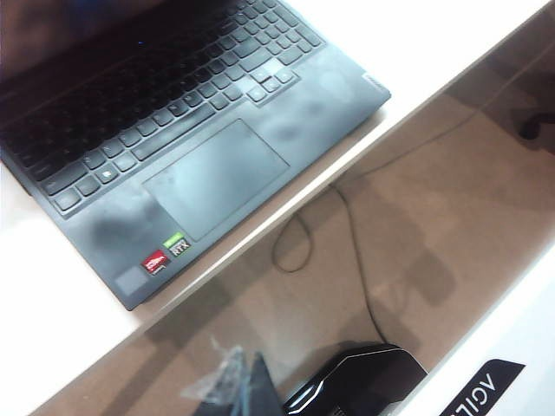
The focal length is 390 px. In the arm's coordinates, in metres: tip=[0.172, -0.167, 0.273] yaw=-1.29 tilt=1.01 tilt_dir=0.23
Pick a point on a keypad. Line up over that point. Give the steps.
Keypad: at (156, 94)
Going straight down, the gripper lands at: (242, 405)
Offset right in the image ≈ -0.110 m
Offset up in the image ≈ 0.280 m
Image right, in the arm's axes = (cos(yaw), sin(yaw)) = (cos(-1.29), sin(-1.29)) = (0.277, -0.961)
Image up, in the arm's axes = (-sin(yaw), cos(yaw)) = (0.961, 0.277)
Move = offset right · image right + offset up · image up = -0.110 · (0.277, -0.961) + 0.280 · (0.961, 0.277) = (0.239, 0.183) m
Target = tip + move = (0.172, -0.167) + (0.239, 0.183) = (0.411, 0.016) m
Distance to move = √(0.239² + 0.183²) = 0.301 m
Lined up before moving (within 0.02 m)? 0.301 ≥ 0.02, so no
